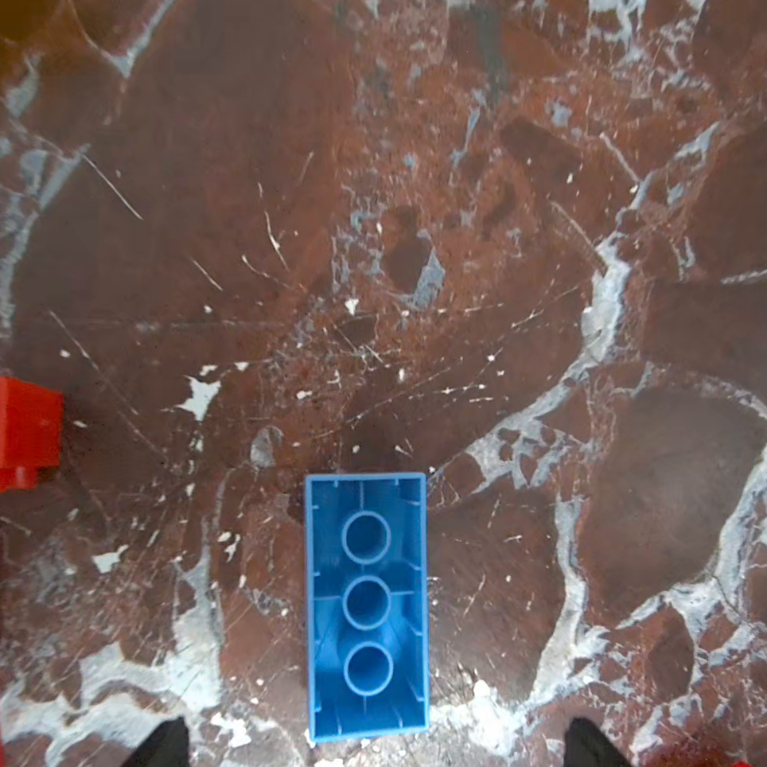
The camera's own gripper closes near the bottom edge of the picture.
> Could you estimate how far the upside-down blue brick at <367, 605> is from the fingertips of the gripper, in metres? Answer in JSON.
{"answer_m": 0.049}
